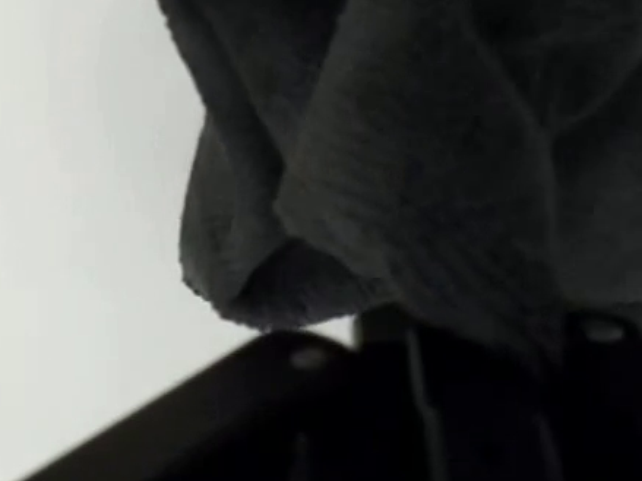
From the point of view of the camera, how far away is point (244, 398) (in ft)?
0.371

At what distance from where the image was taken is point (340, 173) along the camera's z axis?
0.134 metres

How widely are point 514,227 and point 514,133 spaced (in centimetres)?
1.1

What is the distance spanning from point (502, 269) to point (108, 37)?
0.130 meters

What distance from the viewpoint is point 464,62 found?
0.432 feet

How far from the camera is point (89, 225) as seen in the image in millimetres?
246

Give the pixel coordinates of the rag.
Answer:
[524,13]

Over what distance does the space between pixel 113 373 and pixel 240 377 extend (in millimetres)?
150

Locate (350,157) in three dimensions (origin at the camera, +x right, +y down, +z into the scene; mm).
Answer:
(4, -10, 133)

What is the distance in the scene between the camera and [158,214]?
244 mm

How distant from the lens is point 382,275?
0.134 metres

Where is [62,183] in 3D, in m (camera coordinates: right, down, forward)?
(-0.060, -0.013, 0.243)

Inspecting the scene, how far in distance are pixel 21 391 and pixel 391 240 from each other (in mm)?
161

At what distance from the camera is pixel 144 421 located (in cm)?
10.9

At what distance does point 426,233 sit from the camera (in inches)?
5.12
